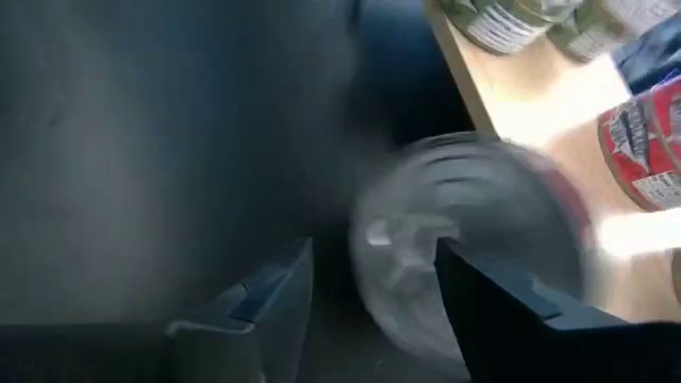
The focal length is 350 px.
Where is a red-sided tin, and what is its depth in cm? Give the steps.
Position in the image: (640, 129)
Edges: (640, 96), (640, 204)
Apparent size = 204 - 96 = 108 px
Actual size ≈ 7.2 cm
Depth = focal length * actual size / apparent size = 350 * 7.2 / 108 = 23.3 cm
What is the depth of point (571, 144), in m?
0.224
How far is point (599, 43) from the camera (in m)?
0.249
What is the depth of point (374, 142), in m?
0.207
